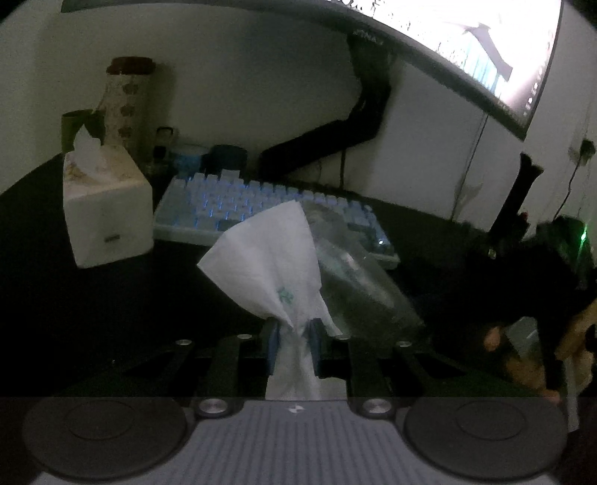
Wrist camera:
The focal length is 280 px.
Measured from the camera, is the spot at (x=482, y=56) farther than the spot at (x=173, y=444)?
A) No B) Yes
B

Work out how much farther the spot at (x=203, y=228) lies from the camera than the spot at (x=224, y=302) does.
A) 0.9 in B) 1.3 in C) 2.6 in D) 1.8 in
D

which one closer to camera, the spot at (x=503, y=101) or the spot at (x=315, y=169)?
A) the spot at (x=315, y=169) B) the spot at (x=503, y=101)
B

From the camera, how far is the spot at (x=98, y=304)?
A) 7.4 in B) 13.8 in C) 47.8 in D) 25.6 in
A

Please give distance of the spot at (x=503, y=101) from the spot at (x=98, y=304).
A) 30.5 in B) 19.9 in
B

